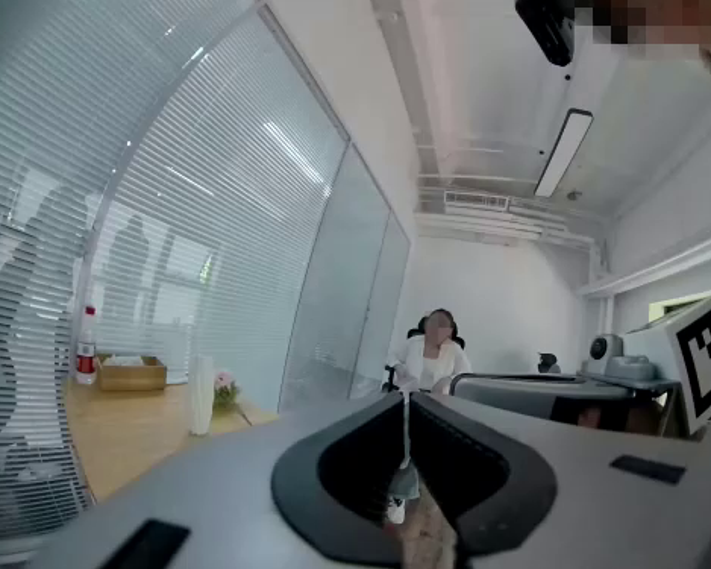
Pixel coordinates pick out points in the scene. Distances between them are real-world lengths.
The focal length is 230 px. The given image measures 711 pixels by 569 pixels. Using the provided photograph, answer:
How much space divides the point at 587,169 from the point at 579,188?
388mm

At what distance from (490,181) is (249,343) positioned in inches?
137.15

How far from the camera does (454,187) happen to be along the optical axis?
10.210 ft

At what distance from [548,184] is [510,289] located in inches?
65.55

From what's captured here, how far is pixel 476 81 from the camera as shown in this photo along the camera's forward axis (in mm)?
1602

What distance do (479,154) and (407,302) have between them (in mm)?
2389

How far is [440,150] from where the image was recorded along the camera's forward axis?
2698 millimetres

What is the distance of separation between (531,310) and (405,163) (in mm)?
2757

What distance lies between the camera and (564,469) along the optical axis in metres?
0.03

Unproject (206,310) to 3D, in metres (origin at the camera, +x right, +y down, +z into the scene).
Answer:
(-0.638, 0.107, 0.934)

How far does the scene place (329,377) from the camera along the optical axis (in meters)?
1.86

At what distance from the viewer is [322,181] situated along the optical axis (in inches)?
57.44

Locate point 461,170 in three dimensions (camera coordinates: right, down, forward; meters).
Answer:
(1.504, -1.708, 2.916)

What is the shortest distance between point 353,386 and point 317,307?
114.1 cm

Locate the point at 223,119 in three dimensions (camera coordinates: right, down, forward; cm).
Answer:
(-58.8, -68.3, 81.7)

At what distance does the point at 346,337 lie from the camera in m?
2.03

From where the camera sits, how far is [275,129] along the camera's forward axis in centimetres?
105.8

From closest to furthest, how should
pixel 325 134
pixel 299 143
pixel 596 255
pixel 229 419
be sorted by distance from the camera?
pixel 229 419 < pixel 299 143 < pixel 325 134 < pixel 596 255

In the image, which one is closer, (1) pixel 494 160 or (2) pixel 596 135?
(2) pixel 596 135

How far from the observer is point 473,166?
107.16 inches

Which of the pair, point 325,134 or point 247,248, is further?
point 325,134

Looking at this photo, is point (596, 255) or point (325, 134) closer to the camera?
point (325, 134)

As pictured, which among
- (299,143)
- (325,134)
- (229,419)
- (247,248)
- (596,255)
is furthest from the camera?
(596,255)
